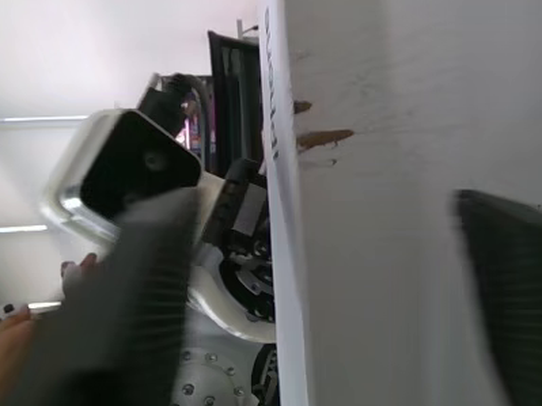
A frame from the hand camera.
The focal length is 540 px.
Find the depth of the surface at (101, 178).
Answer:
18.9 cm
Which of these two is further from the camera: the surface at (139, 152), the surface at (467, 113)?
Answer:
The surface at (139, 152)
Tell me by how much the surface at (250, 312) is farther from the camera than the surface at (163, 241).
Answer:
12.4 cm
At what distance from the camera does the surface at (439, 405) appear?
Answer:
10.9 cm
